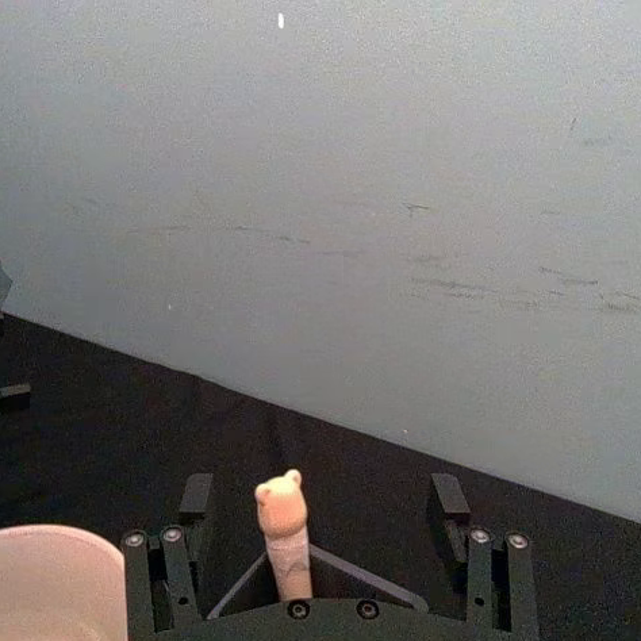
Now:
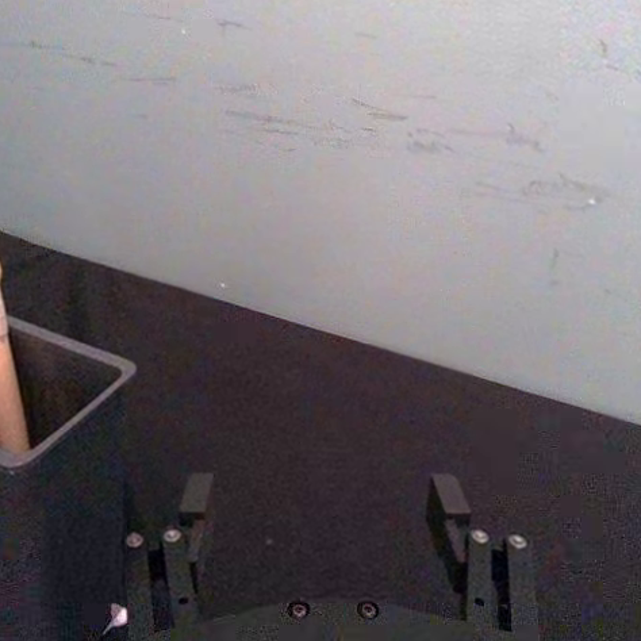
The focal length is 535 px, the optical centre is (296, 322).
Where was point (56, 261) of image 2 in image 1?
[249, 407]
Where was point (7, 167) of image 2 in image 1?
[208, 323]
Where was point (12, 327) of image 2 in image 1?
[310, 555]
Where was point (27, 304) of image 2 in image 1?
[234, 455]
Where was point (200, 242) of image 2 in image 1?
[384, 392]
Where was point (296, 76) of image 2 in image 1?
[481, 248]
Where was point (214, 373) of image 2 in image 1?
[414, 534]
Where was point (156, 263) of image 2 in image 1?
[339, 409]
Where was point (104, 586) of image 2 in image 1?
out of view
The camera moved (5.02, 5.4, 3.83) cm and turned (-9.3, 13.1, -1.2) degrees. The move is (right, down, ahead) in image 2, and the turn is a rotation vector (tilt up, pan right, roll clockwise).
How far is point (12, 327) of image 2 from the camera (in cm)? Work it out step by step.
Same point in image 1: (310, 555)
Lens distortion: small
With the camera's turn undone = (310, 555) rotated by (9.3, -13.1, 1.2) degrees = (185, 460)
Parallax in x = 185 - 12 = 173 px
Pixels from centre = 185 - 296 = -111 px
Depth = (focal length × move right - pixels from centre × move ahead) / parallax = (535 × 5.02 - (-111) × 3.83) / 173 = (2685.7 - (-425.13)) / 173 = 3110.83 / 173 = 18.0 cm
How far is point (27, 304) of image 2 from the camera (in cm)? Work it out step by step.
Same point in image 1: (234, 455)
Lens distortion: small
With the camera's turn undone = (234, 455) rotated by (9.3, -13.1, 1.2) degrees = (106, 367)
Parallax in x = 106 - 27 = 79 px
Pixels from centre = 106 - 296 = -190 px
Depth = (focal length × move right - pixels from centre × move ahead) / parallax = (535 × 5.02 - (-190) × 3.83) / 79 = (2685.7 - (-727.7)) / 79 = 3413.4 / 79 = 43.2 cm
